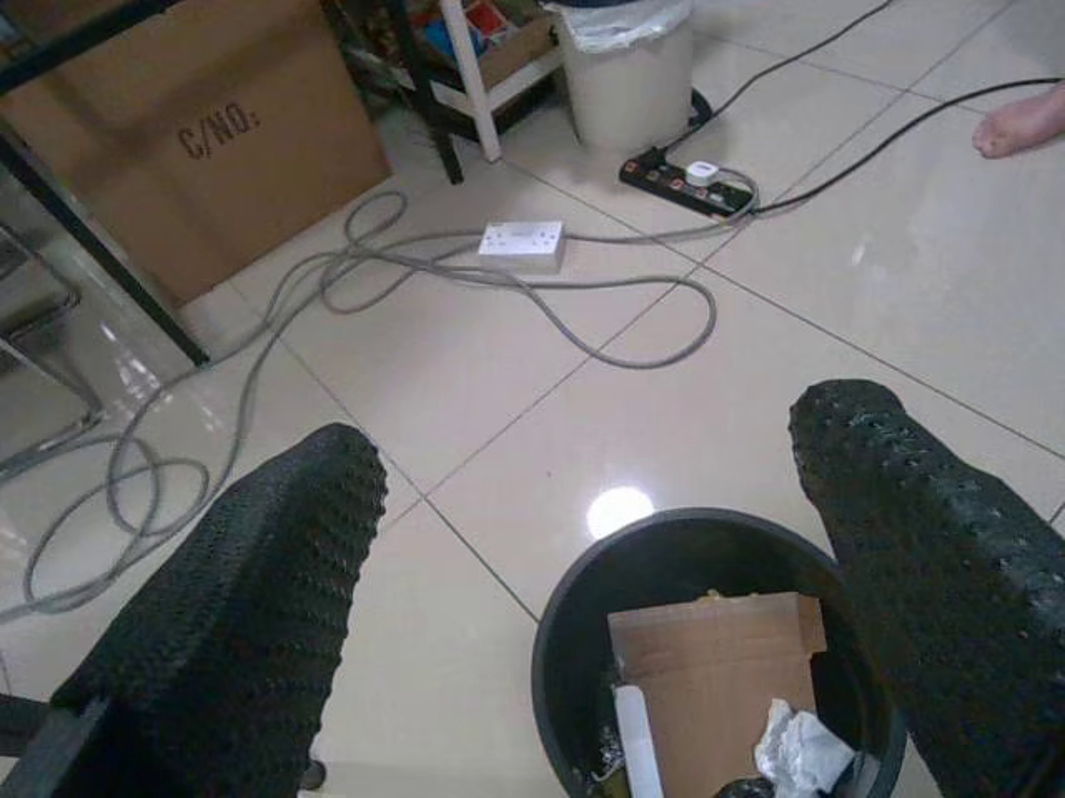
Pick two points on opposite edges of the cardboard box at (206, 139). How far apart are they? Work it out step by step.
Real size ≈ 47.7 cm
Edges: (86, 204), (344, 66)
Size in the image = √((344 - 86)² + (204 - 66)²) = 293 px
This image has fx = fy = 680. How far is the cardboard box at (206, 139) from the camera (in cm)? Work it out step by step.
Distance = focal length · real size / size in the image = 680 · 47.7 / 293 = 110.7 cm
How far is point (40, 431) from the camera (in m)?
1.126
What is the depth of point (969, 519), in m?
0.066
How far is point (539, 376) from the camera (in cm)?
99.0
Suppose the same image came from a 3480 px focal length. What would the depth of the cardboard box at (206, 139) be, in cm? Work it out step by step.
Distance = focal length · real size / size in the image = 3480 · 47.7 / 293 = 566.5 cm
